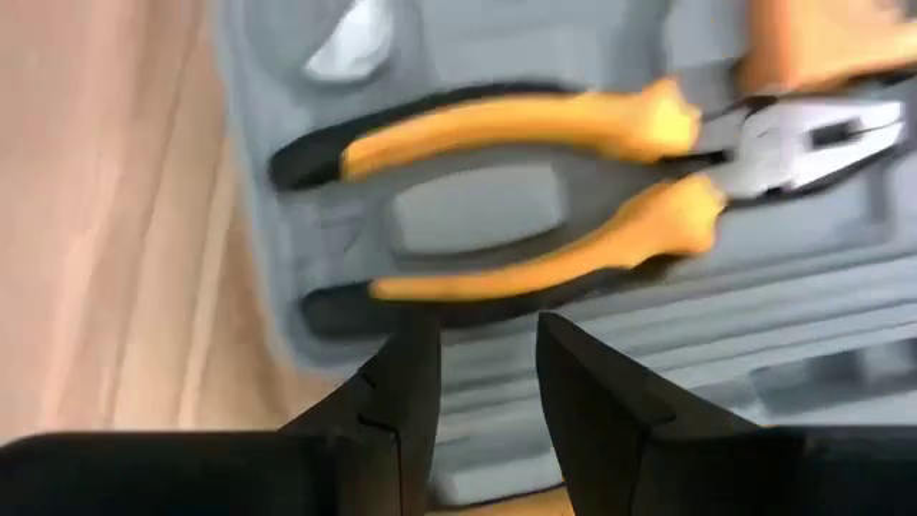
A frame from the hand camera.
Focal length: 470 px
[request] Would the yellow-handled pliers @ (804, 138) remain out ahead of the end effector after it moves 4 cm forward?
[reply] no
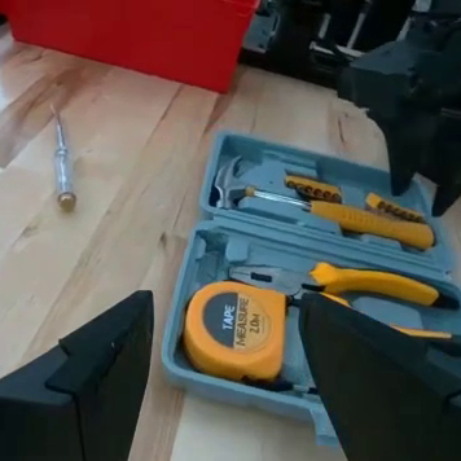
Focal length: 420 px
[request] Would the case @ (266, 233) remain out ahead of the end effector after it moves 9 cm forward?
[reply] yes
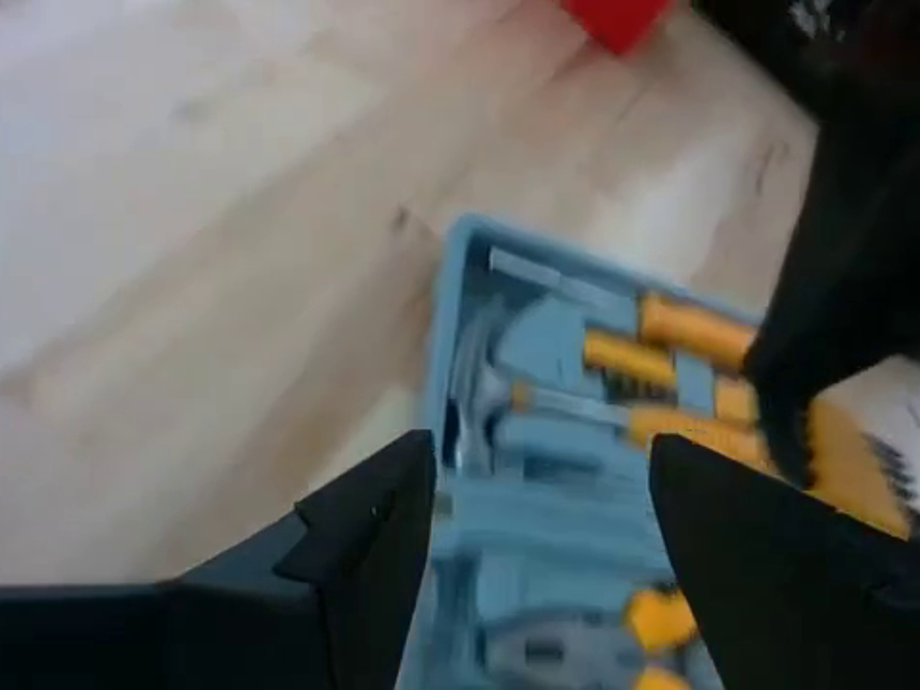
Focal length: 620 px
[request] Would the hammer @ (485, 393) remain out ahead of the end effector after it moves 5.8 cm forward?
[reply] yes
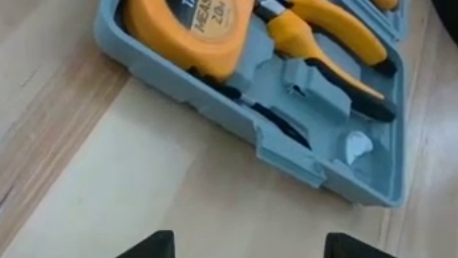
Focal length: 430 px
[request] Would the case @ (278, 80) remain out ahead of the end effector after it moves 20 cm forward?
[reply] no
